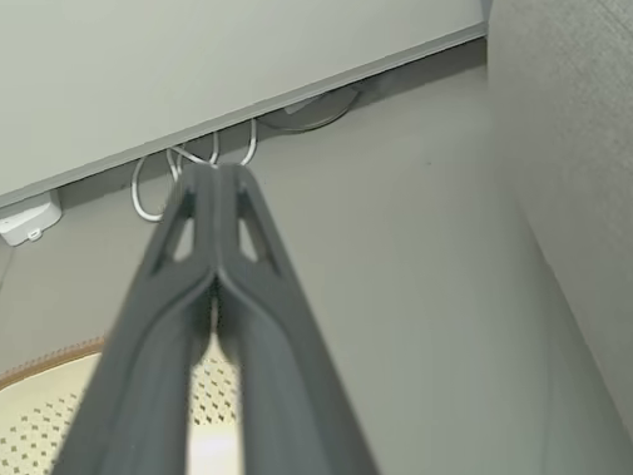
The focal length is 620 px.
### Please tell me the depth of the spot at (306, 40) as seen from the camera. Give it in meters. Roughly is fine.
0.73 m.

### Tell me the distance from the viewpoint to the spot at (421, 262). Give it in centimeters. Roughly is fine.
67 cm.

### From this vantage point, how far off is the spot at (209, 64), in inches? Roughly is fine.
29 in.

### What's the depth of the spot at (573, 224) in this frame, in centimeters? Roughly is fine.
38 cm.

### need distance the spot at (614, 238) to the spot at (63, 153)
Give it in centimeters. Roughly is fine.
69 cm.

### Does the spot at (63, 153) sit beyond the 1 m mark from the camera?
No.

